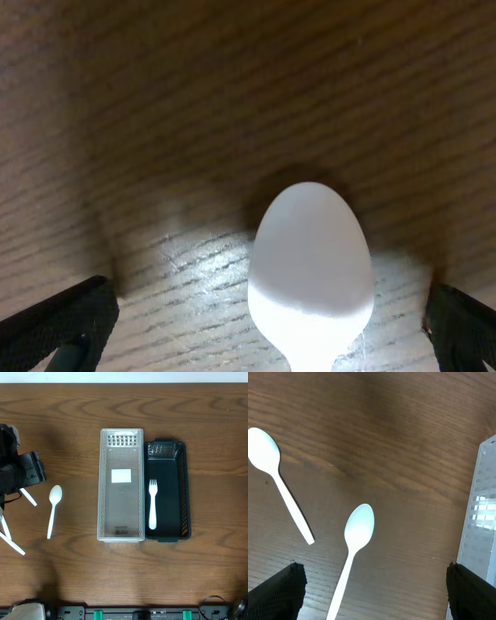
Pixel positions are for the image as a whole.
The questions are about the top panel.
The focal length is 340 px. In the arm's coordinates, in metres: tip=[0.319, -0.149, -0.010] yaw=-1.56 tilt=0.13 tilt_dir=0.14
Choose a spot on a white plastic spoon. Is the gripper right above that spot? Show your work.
White plastic spoon: at (309, 258)
Going straight down, the gripper lands at: (269, 307)
Offset right in the picture ≈ 0.011 m
Offset up in the picture ≈ 0.017 m
Picture right, in the arm's axes = (cos(yaw), sin(yaw)) = (cos(-1.56), sin(-1.56)) = (0.011, -1.000)
Picture up, in the arm's axes = (-sin(yaw), cos(yaw)) = (1.000, 0.011)
Move = offset right * picture right + offset up * picture up = 0.011 * (0.011, -1.000) + 0.017 * (1.000, 0.011) = (0.017, -0.011) m
Target = tip + move = (0.319, -0.149) + (0.017, -0.011) = (0.336, -0.160) m
Length of the move = sqrt(0.017^2 + (-0.011)^2) = 0.02025 m
Lined up (within 0.02 m)? 0.02025 >= 0.02, so no
